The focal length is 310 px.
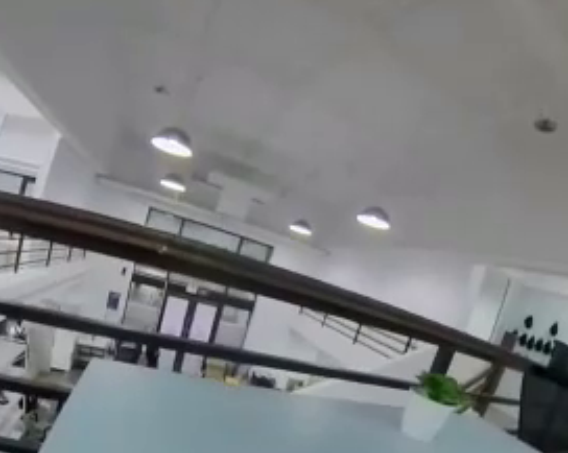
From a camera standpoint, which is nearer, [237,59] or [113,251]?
[113,251]

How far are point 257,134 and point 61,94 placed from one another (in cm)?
288.1

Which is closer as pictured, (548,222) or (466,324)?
(548,222)

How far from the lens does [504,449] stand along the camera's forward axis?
0.57 m

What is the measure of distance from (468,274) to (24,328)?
295.51 inches

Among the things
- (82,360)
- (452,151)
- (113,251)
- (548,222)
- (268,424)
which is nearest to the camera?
(268,424)

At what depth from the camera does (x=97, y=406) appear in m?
0.34

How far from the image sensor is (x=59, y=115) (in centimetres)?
392.5

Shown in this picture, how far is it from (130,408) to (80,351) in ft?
23.33

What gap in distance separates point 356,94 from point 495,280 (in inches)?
146.99

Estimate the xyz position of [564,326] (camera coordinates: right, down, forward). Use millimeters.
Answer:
(4590, 1250, 3907)

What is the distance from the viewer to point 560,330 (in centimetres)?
393.9

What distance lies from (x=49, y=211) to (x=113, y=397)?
403 mm

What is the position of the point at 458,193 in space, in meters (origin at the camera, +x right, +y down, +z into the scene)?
(2.672, -0.650, 4.721)

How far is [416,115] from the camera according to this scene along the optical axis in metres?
3.97

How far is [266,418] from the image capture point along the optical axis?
1.511ft

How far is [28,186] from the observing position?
15.170 feet

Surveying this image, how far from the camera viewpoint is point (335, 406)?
0.61m

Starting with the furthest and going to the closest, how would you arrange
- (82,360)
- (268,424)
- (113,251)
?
(82,360), (113,251), (268,424)

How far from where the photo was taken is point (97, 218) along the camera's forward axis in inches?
23.75

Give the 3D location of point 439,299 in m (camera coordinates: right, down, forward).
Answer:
(2.633, 1.105, 4.895)

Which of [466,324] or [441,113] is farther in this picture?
[466,324]

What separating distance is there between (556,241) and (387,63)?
285.4 centimetres
